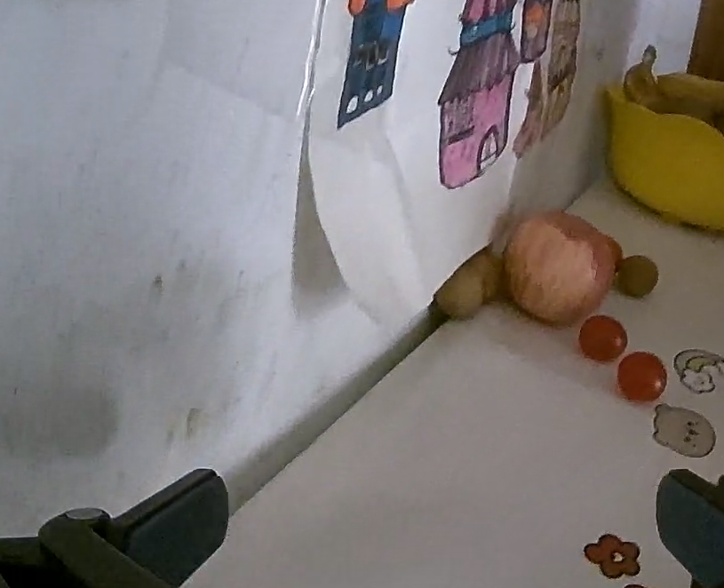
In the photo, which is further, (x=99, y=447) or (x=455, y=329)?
(x=455, y=329)

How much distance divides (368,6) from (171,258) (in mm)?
108

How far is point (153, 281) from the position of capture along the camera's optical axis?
0.564 feet

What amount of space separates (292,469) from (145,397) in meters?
0.079

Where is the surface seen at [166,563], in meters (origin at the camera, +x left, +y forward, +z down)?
(0.038, 0.113, 0.049)

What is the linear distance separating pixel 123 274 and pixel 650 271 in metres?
0.354

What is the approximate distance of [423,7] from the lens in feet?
0.789

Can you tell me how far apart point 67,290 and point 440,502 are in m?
0.154

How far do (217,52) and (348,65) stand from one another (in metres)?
0.062

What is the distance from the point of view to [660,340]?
1.200ft

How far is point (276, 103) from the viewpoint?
7.50 inches

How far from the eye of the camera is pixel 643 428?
288 mm

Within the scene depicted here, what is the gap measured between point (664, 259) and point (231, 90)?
0.412 m

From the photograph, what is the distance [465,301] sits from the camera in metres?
0.349

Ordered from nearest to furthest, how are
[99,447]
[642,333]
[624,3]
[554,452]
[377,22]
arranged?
[99,447] → [377,22] → [554,452] → [642,333] → [624,3]

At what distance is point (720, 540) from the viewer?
101 millimetres

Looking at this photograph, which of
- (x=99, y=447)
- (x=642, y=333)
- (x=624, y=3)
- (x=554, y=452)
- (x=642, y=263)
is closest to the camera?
(x=99, y=447)

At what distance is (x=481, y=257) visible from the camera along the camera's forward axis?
36.4 cm

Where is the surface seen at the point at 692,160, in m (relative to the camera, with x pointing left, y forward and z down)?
(-0.274, 0.500, -0.115)

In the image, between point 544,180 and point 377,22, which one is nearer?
point 377,22

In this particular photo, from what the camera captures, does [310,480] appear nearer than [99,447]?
No

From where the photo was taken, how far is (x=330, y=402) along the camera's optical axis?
11.23 inches

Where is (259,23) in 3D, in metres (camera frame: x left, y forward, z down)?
(0.029, 0.171, -0.074)
